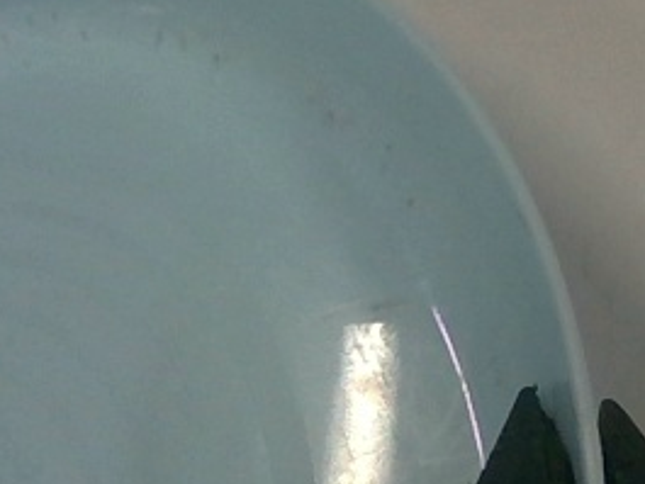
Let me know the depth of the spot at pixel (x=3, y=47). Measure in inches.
Roughly 6.0 in.

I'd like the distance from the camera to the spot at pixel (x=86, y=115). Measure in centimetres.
About 14.5 cm from the camera.

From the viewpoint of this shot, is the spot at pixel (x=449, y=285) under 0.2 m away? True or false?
true

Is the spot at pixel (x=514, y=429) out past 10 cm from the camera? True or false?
false

